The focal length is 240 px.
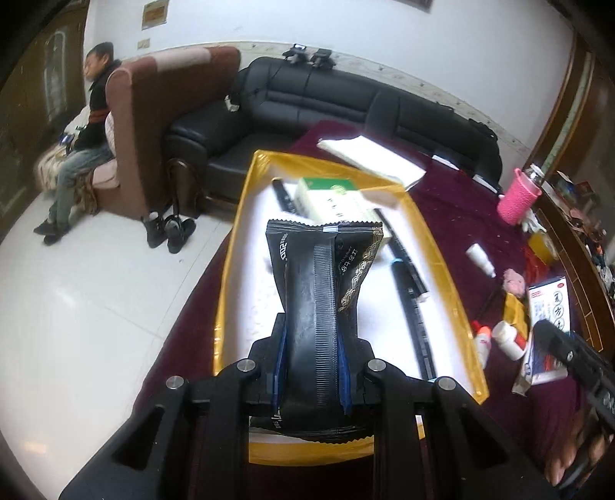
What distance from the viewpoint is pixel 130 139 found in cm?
68.9

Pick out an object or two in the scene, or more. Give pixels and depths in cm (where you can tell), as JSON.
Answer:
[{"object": "green-and-white box", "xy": [331, 198], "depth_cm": 23.4}, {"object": "red-capped bottle", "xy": [483, 346], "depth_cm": 19.2}, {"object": "yellow packet", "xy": [515, 312]}, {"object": "maroon tabletop", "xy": [454, 208], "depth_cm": 39.6}, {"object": "pink knitted sleeve", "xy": [519, 198]}, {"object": "sachet black pens", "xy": [404, 278], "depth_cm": 23.5}]

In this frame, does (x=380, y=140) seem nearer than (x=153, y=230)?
Yes

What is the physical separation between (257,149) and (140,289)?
87.4 centimetres

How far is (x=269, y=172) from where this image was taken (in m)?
0.276

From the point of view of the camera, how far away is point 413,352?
0.632ft

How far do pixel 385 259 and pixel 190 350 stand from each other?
8.56 inches

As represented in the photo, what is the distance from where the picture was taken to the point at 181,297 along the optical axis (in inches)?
35.84

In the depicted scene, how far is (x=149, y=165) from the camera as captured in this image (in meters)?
0.868

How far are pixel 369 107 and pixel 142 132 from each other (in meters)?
1.162

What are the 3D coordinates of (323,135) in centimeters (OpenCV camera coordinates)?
(3.2, -27.0, 45.9)

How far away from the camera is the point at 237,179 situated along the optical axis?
94.8 centimetres

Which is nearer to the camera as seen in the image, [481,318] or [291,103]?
[481,318]

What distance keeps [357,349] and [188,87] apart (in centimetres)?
131.1

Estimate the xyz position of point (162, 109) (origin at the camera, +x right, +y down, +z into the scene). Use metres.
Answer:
(-0.665, -0.683, 0.751)

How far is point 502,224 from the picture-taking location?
1.401 ft

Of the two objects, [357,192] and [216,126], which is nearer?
[357,192]

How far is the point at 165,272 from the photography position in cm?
96.1
